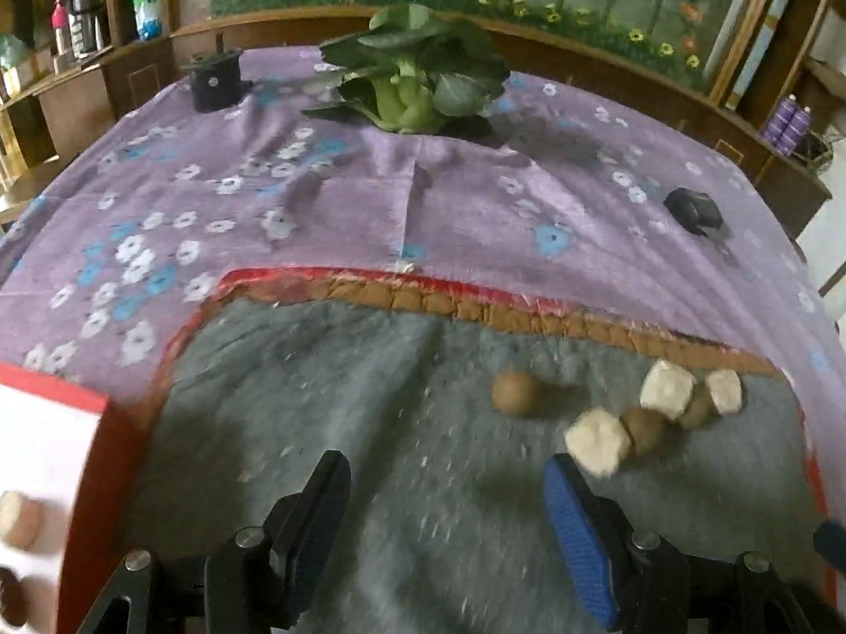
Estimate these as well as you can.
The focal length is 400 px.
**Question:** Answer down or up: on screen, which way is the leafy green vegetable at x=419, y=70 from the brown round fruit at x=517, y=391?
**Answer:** up

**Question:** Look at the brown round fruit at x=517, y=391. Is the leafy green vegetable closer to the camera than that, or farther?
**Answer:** farther

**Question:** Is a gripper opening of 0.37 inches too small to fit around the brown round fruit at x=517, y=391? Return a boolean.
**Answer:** true

